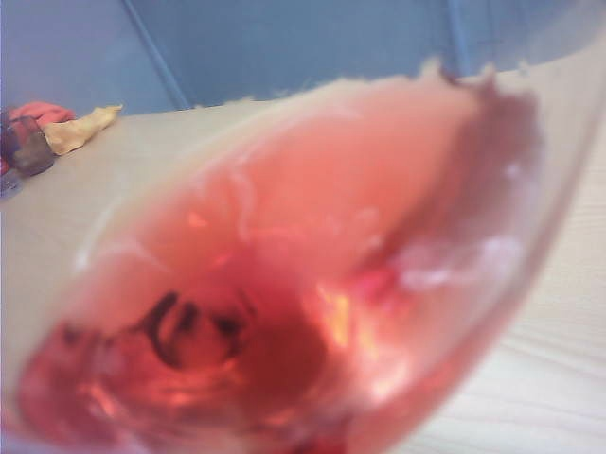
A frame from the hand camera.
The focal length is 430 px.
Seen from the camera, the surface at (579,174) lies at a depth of 13.9 inches.
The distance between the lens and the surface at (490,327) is 10.6 inches.
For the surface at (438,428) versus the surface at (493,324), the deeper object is the surface at (493,324).
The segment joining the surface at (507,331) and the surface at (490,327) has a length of 0.4 inches.
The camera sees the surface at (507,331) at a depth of 10.4 inches.
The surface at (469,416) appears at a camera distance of 9.2 inches.
